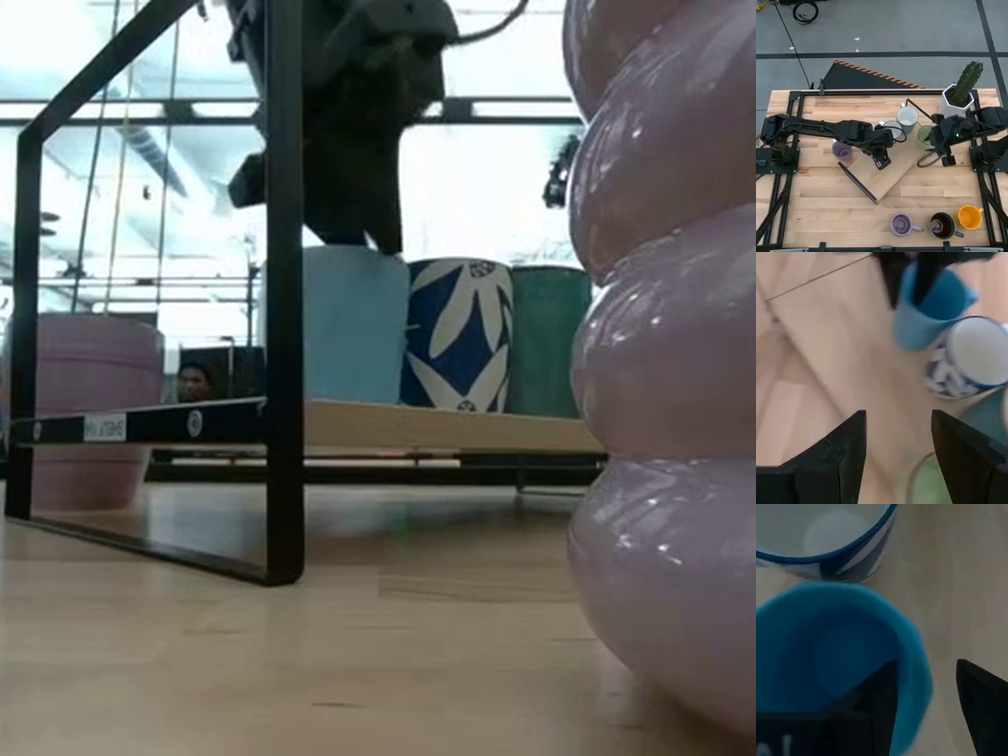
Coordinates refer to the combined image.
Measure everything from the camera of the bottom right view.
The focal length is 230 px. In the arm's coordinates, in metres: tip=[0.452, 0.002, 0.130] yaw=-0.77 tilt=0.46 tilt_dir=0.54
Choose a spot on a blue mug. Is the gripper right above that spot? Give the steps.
Blue mug: pixel (817, 672)
Spot straight below the gripper: (931, 671)
Gap right in the image ≈ -0.068 m
Gap up in the image ≈ -0.005 m
Image right, in the arm's axes = (cos(yaw), sin(yaw)) = (cos(-0.77), sin(-0.77)) = (0.718, -0.696)
Image up, in the arm's axes = (-sin(yaw), cos(yaw)) = (0.696, 0.718)
Move = gap right * image right + gap up * image up = -0.068 * (0.718, -0.696) + (-0.005) * (0.696, 0.718) = (-0.052, 0.044) m
New position = tip + move = (0.452, 0.002) + (-0.052, 0.044) = (0.400, 0.046) m
Distance to move = sqrt((-0.052)^2 + 0.044^2) = 0.068 m
Lined up (within 0.02 m)? 0.068 >= 0.02, so no
